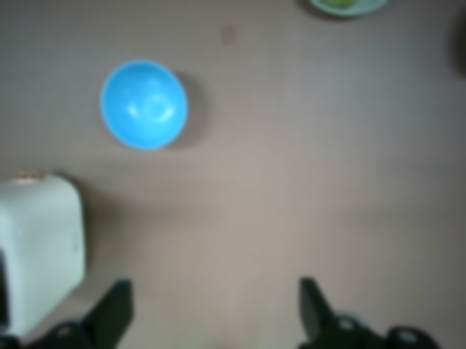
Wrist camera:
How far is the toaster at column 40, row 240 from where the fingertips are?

38.7 cm

